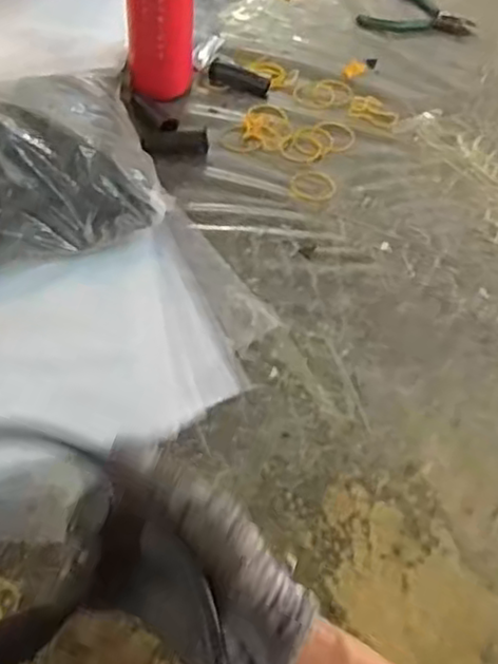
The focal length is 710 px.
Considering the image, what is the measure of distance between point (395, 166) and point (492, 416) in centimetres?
24.1

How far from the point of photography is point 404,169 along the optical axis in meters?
0.648

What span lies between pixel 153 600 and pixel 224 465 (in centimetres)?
11.6

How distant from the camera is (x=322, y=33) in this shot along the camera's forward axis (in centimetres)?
77.1

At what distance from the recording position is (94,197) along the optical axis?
536 millimetres

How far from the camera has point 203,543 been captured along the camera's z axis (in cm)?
32.8

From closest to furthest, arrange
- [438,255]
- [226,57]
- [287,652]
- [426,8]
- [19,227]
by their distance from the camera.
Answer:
1. [287,652]
2. [19,227]
3. [438,255]
4. [226,57]
5. [426,8]

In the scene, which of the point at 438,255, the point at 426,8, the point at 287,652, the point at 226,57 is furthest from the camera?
the point at 426,8

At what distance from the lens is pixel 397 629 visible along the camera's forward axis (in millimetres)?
442

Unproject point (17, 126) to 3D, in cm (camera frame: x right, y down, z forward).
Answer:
(-19.1, -17.1, 54.8)

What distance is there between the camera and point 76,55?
2.373ft

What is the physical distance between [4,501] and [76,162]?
0.838 ft

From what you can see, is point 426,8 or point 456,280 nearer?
point 456,280

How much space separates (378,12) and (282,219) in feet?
1.155

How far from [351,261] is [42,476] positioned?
0.946 feet

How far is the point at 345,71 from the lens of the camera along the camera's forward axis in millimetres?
728

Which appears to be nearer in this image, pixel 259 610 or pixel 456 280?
pixel 259 610

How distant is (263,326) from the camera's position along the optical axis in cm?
54.3

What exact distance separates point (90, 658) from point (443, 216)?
1.380ft

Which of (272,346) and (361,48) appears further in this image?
(361,48)

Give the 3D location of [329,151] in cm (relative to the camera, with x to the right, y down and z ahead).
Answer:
(7.2, -16.9, 65.7)

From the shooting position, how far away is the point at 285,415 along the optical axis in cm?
50.3

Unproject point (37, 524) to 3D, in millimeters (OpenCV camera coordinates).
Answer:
(-131, 115, 443)
